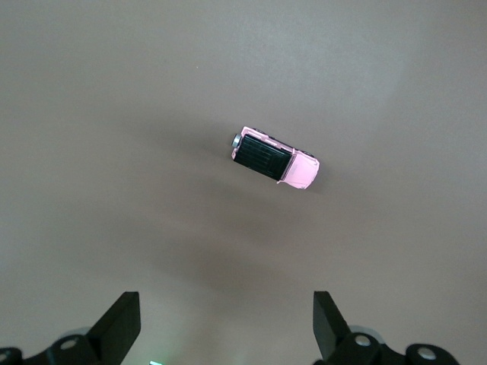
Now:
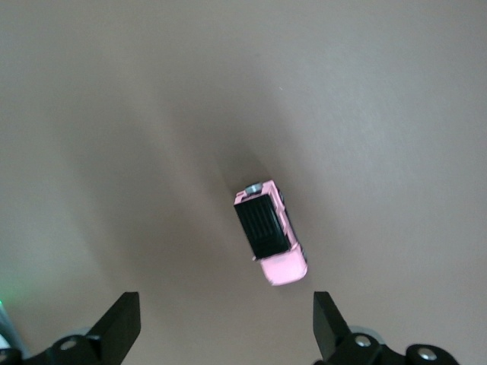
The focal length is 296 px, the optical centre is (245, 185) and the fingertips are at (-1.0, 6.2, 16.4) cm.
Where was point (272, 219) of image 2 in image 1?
[263, 146]
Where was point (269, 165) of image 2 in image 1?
[234, 119]
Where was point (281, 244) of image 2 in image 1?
[283, 156]
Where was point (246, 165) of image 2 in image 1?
[220, 134]
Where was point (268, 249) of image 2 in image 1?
[278, 167]
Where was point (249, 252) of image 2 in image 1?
[270, 180]
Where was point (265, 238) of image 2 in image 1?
[270, 161]
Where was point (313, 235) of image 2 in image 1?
[302, 137]
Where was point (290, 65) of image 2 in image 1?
[189, 47]
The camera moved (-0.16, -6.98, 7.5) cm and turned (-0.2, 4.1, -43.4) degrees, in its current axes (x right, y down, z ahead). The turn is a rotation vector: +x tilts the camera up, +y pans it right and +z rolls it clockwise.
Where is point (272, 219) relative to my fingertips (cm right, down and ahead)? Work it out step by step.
Match in image 1: (263, 146)
Lens distortion: small
Corrected for the turn = (263, 146) rotated by (0.2, -4.1, 43.4) degrees = (266, 161)
Disparity in y = 161 - 219 = -58 px
Pixels from centre = 161 - 185 = -24 px
Depth = (focal length · move down - pixels from centre · move ahead) / disparity = (296 · (-6.98) - (-24) · 7.5) / (-58) = (-2066.08 - (-180)) / (-58) = -1886.08 / (-58) = 32.5 cm
Right of the camera = (x - centre x) · depth / focal length = (272 - 245) · 32.5 / 296 = 3.0 cm
Down from the camera = (y - centre y) · depth / focal length = (219 - 185) · 32.5 / 296 = 3.7 cm
Offset = (right, down, depth) - fingertips = (3.0, 3.7, 32.5) - (-1.0, 6.2, 16.4) = (4.0, -2.5, 16.1) cm
Between the fingers? no
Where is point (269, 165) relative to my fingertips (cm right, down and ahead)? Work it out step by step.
Match in image 1: (234, 119)
Lens distortion: small
Corrected for the turn = (234, 119) rotated by (0.2, -4.1, 43.4) degrees = (264, 121)
Disparity in y = 121 - 165 = -44 px
Pixels from centre = 121 - 185 = -64 px
Depth = (focal length · move down - pixels from centre · move ahead) / disparity = (296 · (-6.98) - (-64) · 7.5) / (-44) = (-2066.08 - (-480)) / (-44) = -1586.08 / (-44) = 36.0 cm
Right of the camera = (x - centre x) · depth / focal length = (269 - 245) · 36.0 / 296 = 2.9 cm
Down from the camera = (y - centre y) · depth / focal length = (165 - 185) · 36.0 / 296 = -2.4 cm
Offset = (right, down, depth) - fingertips = (2.9, -2.4, 36.0) - (-1.0, 6.2, 16.4) = (3.9, -8.6, 19.6) cm
Between the fingers? no
